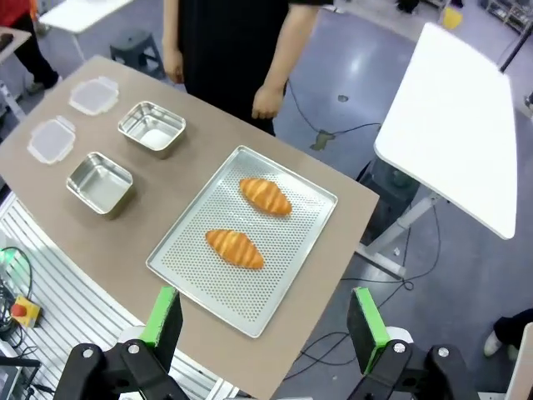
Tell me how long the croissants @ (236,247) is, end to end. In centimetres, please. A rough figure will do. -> 12 cm.
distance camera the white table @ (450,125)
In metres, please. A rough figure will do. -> 0.96 m.
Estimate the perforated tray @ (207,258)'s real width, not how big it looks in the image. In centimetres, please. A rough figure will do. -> 31 cm.
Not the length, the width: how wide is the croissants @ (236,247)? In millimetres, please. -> 74 mm.
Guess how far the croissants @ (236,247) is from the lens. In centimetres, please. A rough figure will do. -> 65 cm.
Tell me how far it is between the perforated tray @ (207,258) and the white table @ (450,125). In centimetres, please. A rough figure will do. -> 97 cm.
